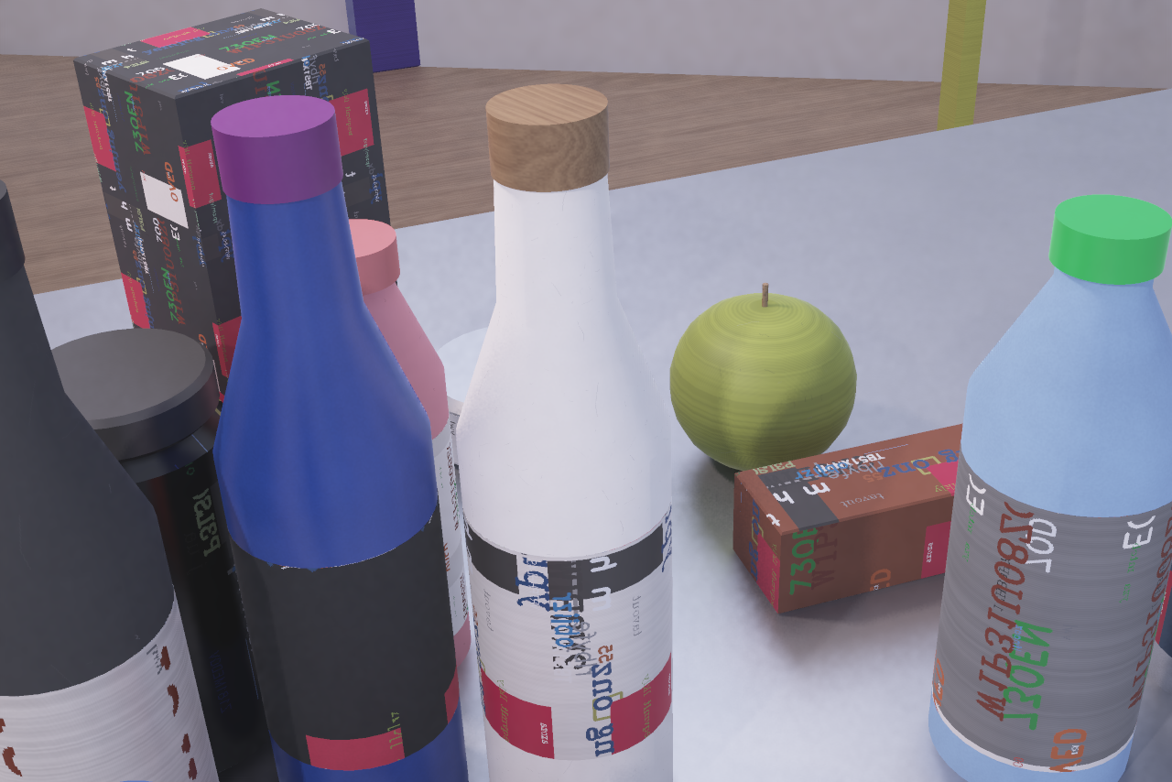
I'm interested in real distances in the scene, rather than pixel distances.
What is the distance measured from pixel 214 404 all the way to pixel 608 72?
3.147 meters

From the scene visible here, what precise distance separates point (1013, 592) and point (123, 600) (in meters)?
0.248

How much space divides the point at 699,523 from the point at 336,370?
0.835 feet

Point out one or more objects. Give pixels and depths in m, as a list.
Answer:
- bottle (1062, 515): 0.393 m

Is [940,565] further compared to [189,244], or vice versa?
[940,565]

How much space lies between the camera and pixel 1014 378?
395 millimetres

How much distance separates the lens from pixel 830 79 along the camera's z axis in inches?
132.54

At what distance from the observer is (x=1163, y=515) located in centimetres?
39.7

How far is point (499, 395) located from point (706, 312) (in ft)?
0.807

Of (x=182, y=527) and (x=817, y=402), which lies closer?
(x=182, y=527)

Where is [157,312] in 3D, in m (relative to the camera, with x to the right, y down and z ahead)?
(-0.151, -0.028, 0.498)

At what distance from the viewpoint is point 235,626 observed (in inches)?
17.65

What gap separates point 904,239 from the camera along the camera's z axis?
32.10 inches

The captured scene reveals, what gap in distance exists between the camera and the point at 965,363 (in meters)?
0.691

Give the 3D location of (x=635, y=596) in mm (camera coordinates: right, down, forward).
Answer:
(14, 57, 395)

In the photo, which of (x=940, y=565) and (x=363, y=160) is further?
(x=940, y=565)

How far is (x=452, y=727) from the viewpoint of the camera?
43.7 cm

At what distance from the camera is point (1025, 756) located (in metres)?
0.440
